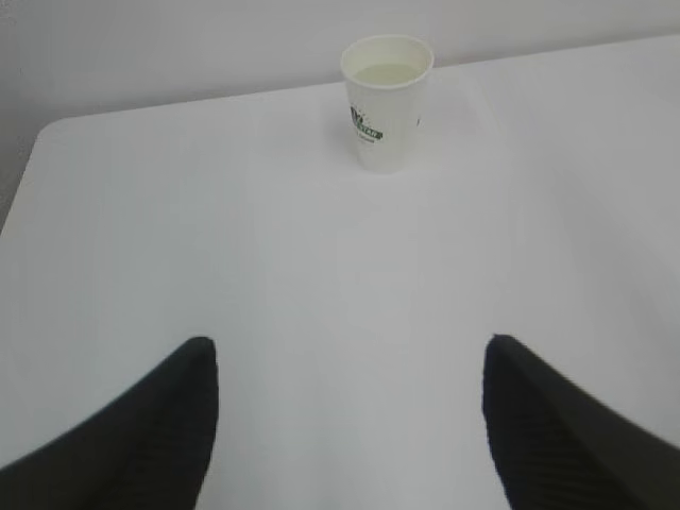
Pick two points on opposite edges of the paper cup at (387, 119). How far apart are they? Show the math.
True size: about 13.4 cm
Endpoints: (387, 35), (387, 172)
Apparent size = 172 - 35 = 137 px
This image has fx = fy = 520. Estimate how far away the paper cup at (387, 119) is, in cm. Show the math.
Distance = focal length * true size / apparent size = 520 * 13.4 / 137 = 50.9 cm
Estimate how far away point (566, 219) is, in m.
0.498
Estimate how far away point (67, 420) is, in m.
0.400
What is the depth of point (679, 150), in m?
0.549
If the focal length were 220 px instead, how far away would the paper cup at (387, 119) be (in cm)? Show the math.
Distance = focal length * true size / apparent size = 220 * 13.4 / 137 = 21.5 cm
